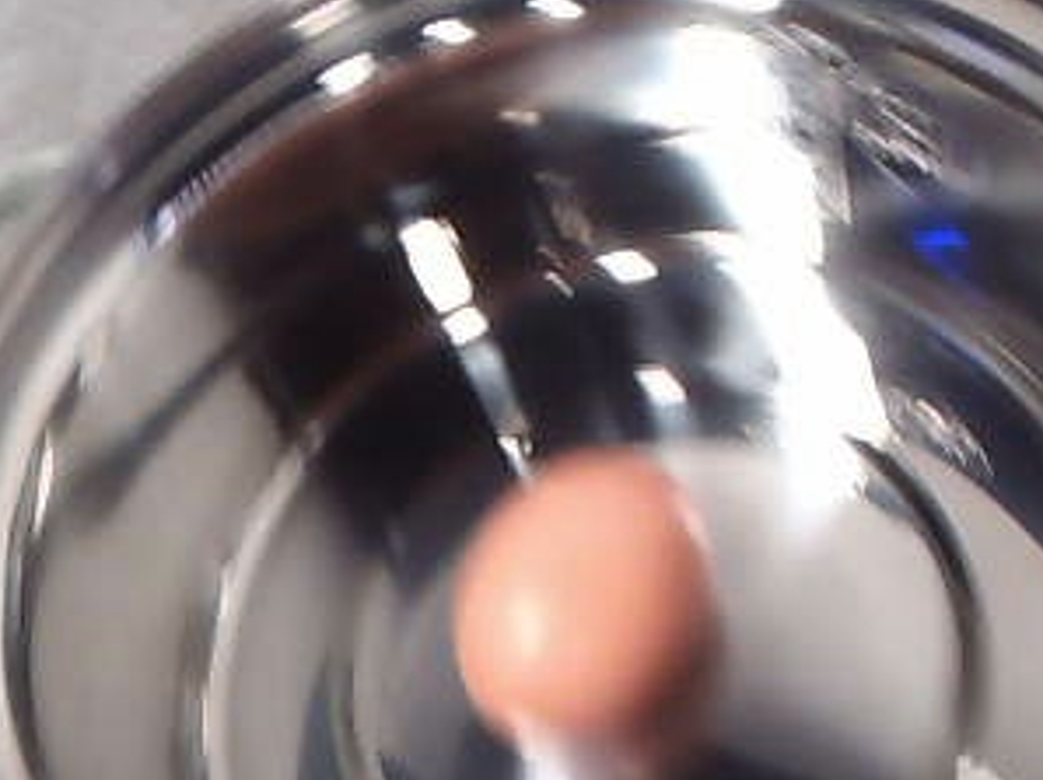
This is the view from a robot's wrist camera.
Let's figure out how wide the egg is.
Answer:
Approx. 4.9 centimetres.
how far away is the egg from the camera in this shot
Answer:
Approx. 28.5 centimetres.
